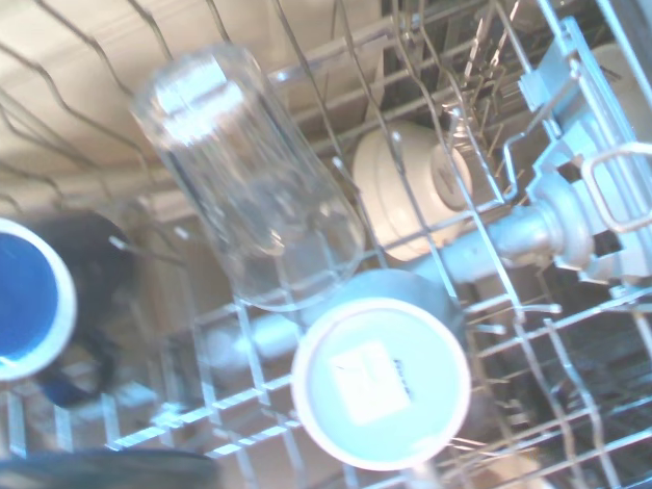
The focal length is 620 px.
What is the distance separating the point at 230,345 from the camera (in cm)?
40.1

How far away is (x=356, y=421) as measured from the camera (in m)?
0.27

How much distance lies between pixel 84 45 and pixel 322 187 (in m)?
0.14

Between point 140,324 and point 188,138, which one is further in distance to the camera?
point 140,324

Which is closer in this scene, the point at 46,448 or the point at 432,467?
the point at 432,467

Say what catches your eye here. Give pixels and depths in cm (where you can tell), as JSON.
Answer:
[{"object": "gray mug", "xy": [381, 380], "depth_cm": 27.3}, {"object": "clear drinking glass", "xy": [250, 196]}]

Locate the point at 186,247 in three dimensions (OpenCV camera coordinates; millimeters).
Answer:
(-95, 2, 427)

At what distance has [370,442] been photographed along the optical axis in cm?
27.1

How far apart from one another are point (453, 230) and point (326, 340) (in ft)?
0.52

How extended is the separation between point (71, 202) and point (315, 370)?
0.26m

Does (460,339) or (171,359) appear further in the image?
(171,359)

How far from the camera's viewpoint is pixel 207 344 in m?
0.40

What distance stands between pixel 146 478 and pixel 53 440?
15.9cm

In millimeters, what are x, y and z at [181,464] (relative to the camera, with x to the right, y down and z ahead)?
(-67, 103, 294)

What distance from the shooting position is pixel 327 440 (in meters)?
0.27

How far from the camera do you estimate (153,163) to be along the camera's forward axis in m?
0.43

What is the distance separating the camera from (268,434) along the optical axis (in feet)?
1.31

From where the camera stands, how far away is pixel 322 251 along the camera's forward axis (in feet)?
1.18
